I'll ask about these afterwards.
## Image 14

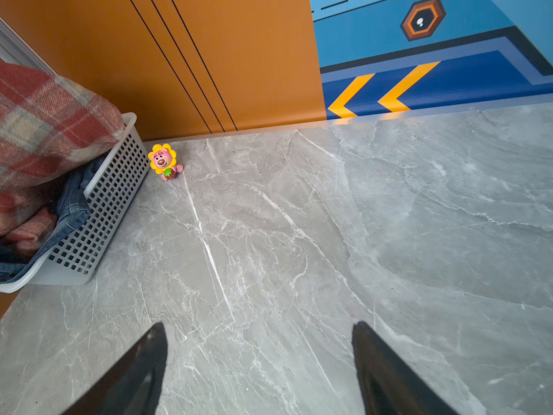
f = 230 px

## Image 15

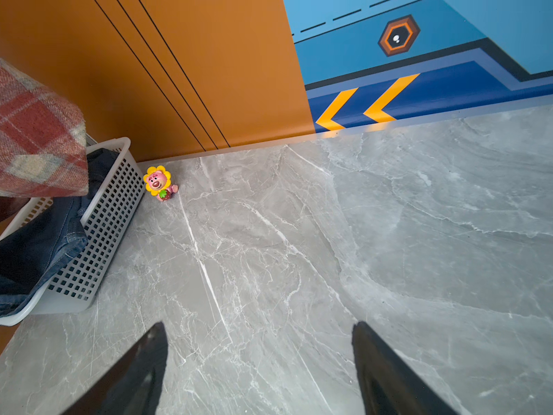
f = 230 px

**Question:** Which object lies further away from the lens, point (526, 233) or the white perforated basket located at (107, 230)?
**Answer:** the white perforated basket located at (107, 230)

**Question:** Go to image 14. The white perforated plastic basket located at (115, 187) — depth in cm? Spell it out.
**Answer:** forty-two centimetres

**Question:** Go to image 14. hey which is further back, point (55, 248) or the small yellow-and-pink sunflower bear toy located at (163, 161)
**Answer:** the small yellow-and-pink sunflower bear toy located at (163, 161)

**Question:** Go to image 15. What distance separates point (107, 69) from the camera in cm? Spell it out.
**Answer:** forty-two centimetres

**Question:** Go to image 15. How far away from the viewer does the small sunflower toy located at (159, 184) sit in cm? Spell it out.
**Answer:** forty-six centimetres

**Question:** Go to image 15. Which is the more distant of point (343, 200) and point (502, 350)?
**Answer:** point (343, 200)

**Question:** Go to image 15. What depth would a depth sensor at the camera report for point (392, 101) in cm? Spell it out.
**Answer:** thirty-nine centimetres

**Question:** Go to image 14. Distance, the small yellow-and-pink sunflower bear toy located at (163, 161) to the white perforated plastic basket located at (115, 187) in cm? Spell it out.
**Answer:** ten centimetres

